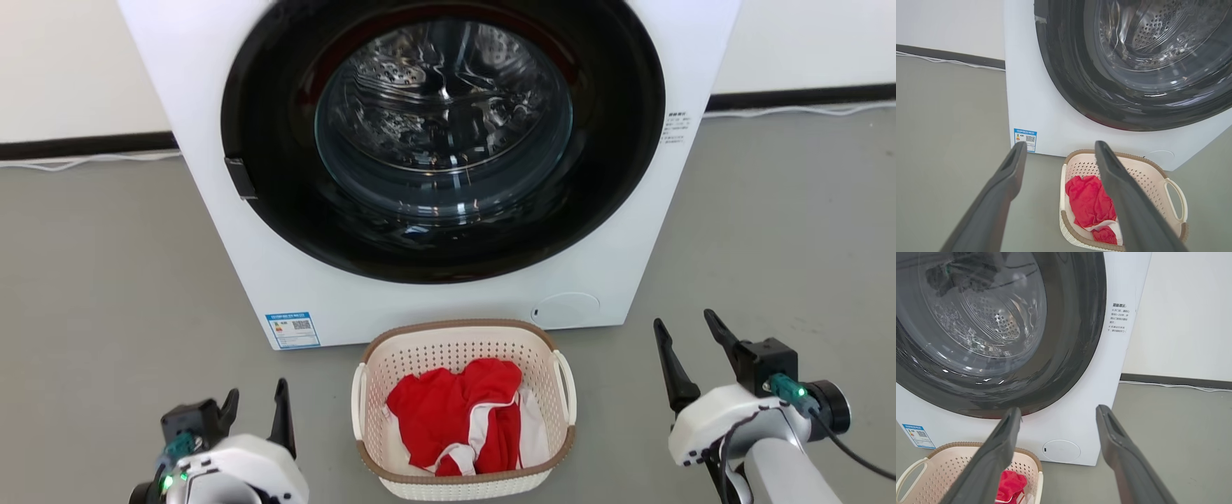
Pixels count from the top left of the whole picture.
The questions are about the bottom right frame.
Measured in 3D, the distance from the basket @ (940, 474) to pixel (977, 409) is 212 millimetres.
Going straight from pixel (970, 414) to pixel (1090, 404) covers 285 millimetres.
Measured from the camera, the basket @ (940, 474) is 460 millimetres away.
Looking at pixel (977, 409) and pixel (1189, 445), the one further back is pixel (1189, 445).
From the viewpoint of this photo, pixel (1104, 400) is 409 millimetres away.
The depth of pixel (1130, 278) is 269 millimetres.
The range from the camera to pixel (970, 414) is 439 millimetres.
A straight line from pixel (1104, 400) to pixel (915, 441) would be 640 millimetres long.
